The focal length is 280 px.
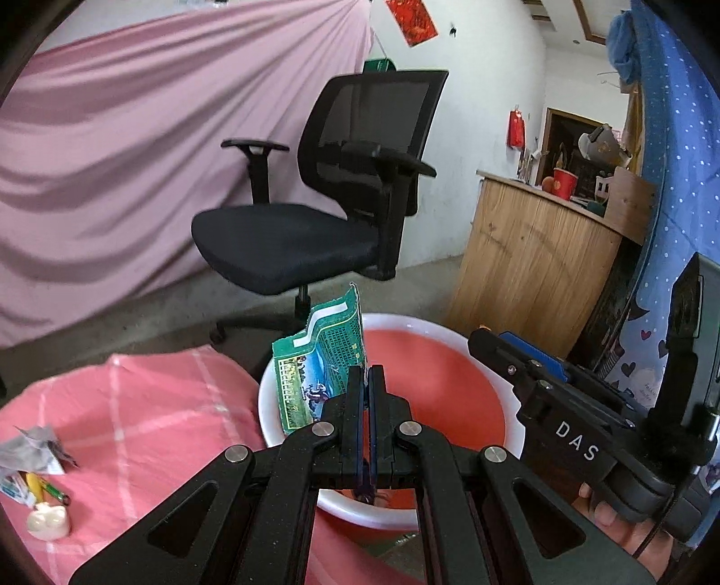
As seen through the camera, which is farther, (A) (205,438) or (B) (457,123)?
(B) (457,123)

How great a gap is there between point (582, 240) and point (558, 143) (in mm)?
3736

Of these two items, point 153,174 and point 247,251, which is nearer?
point 247,251

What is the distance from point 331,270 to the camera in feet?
1.632

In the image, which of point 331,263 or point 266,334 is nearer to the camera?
point 331,263

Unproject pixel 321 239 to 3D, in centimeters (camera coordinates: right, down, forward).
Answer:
(-8.0, -13.0, 54.9)

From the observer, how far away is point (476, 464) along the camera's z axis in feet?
0.215

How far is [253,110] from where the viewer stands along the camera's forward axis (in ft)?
2.384

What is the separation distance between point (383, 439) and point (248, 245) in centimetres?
49.1

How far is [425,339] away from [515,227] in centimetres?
44.9

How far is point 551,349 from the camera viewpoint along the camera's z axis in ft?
1.969

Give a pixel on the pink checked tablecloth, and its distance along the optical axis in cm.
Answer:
(149, 405), 17.8 cm

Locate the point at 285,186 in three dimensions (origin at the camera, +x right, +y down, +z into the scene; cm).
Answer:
(-28.2, -43.3, 93.6)

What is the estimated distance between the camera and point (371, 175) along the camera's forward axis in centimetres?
71.9

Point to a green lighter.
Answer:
[54,492]

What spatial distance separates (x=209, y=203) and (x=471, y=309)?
0.890 m

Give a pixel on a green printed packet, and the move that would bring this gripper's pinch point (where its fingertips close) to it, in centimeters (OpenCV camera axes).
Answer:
[322,360], offset (-2.0, -0.6, 0.8)

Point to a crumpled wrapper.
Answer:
(32, 450)

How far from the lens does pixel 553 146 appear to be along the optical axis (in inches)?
104.72

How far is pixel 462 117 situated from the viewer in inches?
59.04

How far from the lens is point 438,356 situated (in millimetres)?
366
